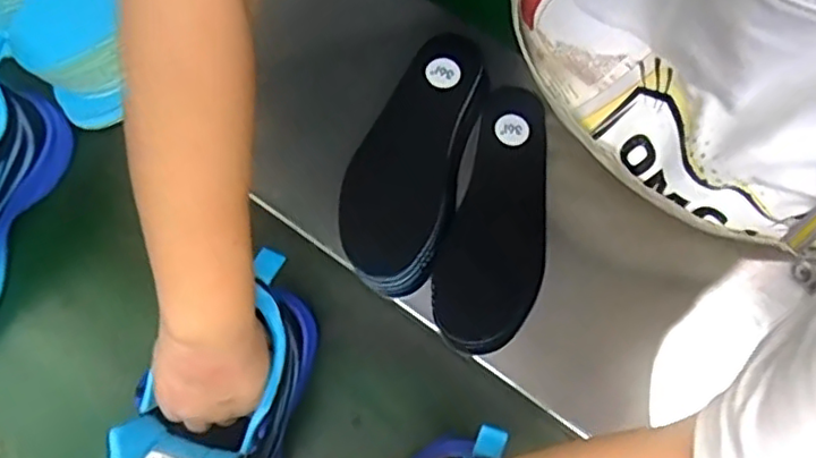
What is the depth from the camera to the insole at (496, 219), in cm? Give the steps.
Opposite edges: (542, 103), (462, 352)
Actual size across the line of sight ~ 20.0 cm
Apparent size = sqrt((542 - 462)**2 + (352 - 103)**2) = 262 px
Focal length ~ 690 px
Depth = focal length * actual size / apparent size = 690 * 20.0 / 262 = 52.7 cm
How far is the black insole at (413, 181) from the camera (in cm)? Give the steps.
Opposite edges: (453, 33), (368, 286)
Actual size across the line of sight ~ 20.3 cm
Apparent size = sqrt((453 - 368)**2 + (286 - 33)**2) = 267 px
Depth = focal length * actual size / apparent size = 690 * 20.3 / 267 = 52.5 cm
